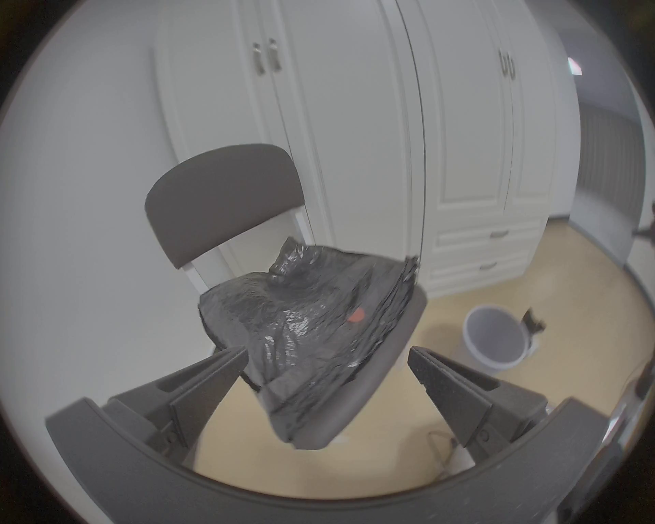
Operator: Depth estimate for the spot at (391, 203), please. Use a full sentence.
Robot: Relative to the camera, the spot at (391, 203) sits at a depth of 54.5 cm.
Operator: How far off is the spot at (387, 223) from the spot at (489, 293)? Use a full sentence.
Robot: The distance of the spot at (489, 293) from the spot at (387, 223) is about 73.7 cm.
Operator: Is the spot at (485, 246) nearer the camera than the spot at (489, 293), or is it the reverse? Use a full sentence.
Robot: Between the spot at (489, 293) and the spot at (485, 246), the nearer to the camera turns out to be the spot at (485, 246).
